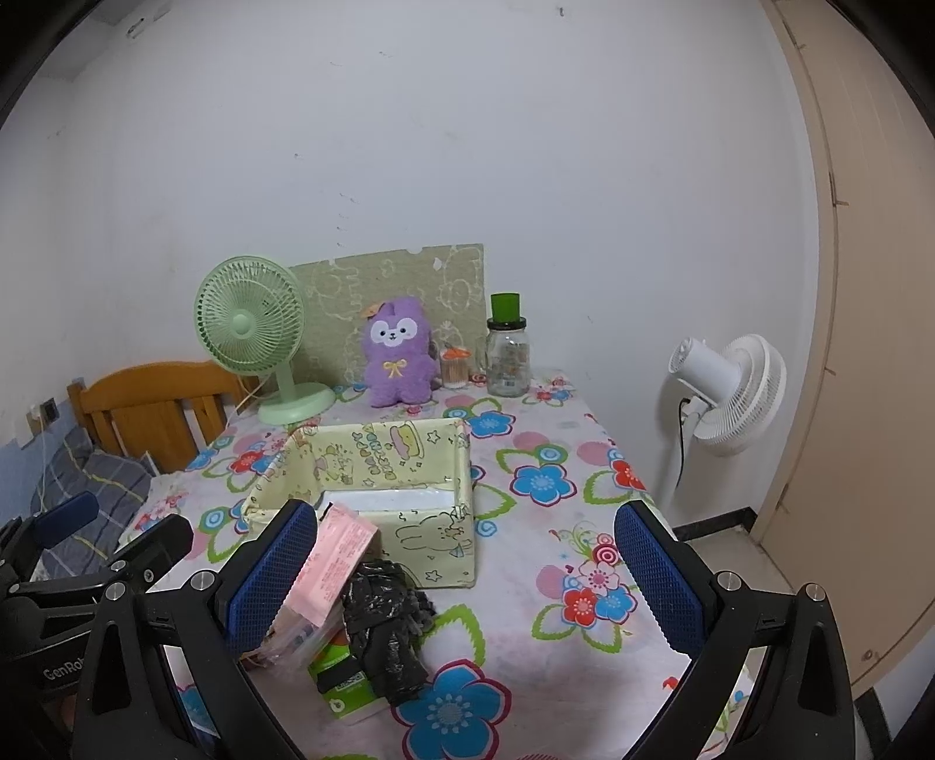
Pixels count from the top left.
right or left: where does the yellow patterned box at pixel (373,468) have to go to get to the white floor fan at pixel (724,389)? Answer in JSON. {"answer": "right"}
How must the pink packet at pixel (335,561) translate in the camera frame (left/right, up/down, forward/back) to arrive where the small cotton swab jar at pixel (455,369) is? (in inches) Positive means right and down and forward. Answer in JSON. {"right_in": 2.9, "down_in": -7.0, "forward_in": 18.8}
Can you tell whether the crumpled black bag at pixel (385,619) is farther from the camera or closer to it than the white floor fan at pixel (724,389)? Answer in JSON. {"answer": "closer"}
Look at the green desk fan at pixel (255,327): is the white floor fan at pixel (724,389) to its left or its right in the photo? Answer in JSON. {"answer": "right"}
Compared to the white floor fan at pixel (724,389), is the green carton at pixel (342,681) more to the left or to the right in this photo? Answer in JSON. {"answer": "left"}
